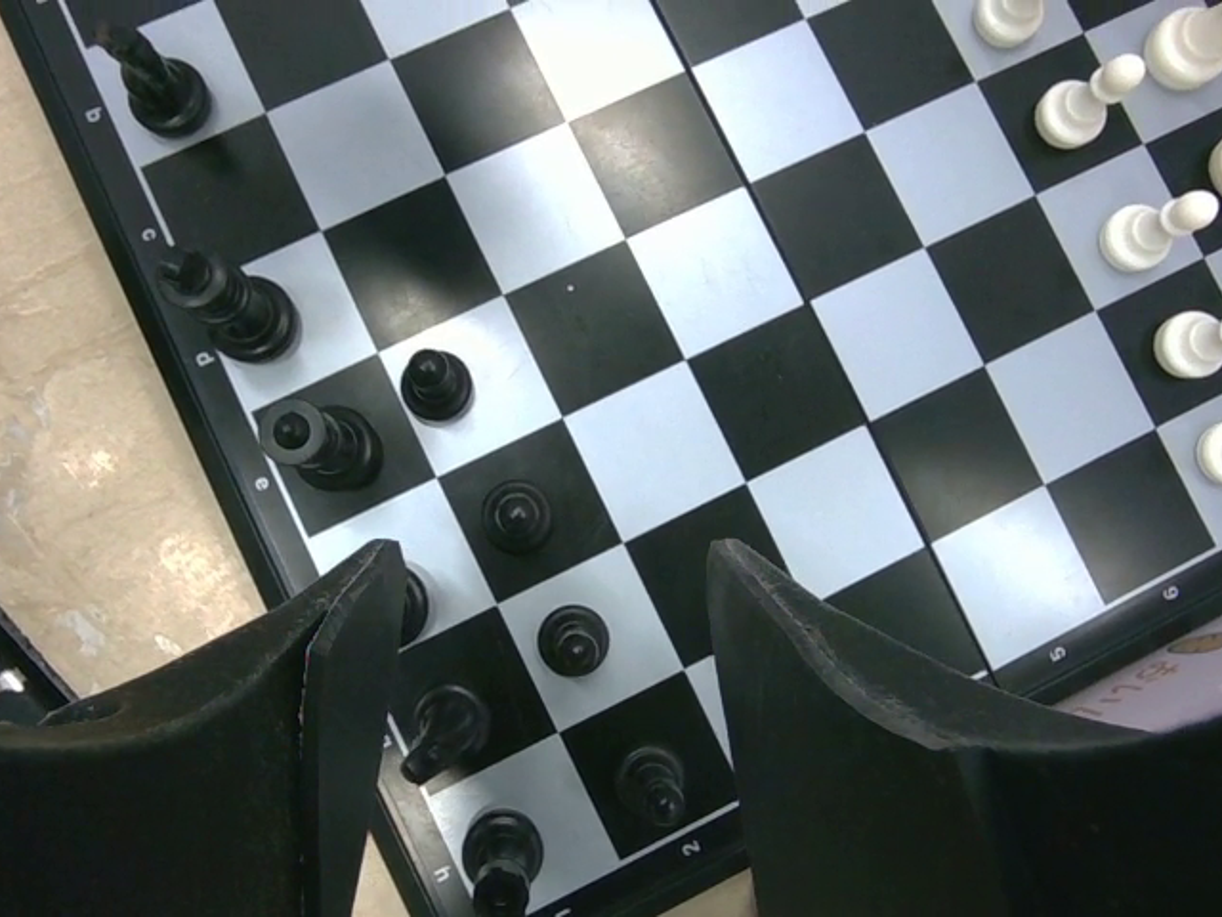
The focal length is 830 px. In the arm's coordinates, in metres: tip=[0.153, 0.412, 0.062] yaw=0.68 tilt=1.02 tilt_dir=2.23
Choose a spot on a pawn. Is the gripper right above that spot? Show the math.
Pawn: pixel (1140, 230)
Where the gripper would land: (551, 560)
Error right in the image: about 0.138 m
Error up in the image: about 0.076 m
Image right, in the arm's axes = (cos(yaw), sin(yaw)) = (cos(0.68), sin(0.68)) = (0.778, 0.629)
Image up, in the arm's axes = (-sin(yaw), cos(yaw)) = (-0.629, 0.778)
Move = error right * image right + error up * image up = 0.138 * (0.778, 0.629) + 0.076 * (-0.629, 0.778) = (0.060, 0.146) m
Target = tip + move = (0.153, 0.412) + (0.060, 0.146) = (0.213, 0.558) m
Distance to move = sqrt(0.060^2 + 0.146^2) = 0.158 m
Lined up (within 0.02 m)? 0.158 >= 0.02, so no
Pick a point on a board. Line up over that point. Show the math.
Board: pixel (730, 220)
Where the gripper would land: (551, 560)
Error right in the image: about 0.042 m
Error up in the image: about 0.079 m
Image right, in the arm's axes = (cos(yaw), sin(yaw)) = (cos(0.68), sin(0.68)) = (0.778, 0.629)
Image up, in the arm's axes = (-sin(yaw), cos(yaw)) = (-0.629, 0.778)
Move = error right * image right + error up * image up = 0.042 * (0.778, 0.629) + 0.079 * (-0.629, 0.778) = (-0.017, 0.088) m
Target = tip + move = (0.153, 0.412) + (-0.017, 0.088) = (0.136, 0.500) m
Distance to move = sqrt((-0.017)^2 + 0.088^2) = 0.090 m
Lined up to begin with (within 0.02 m)? 0.090 >= 0.02, so no
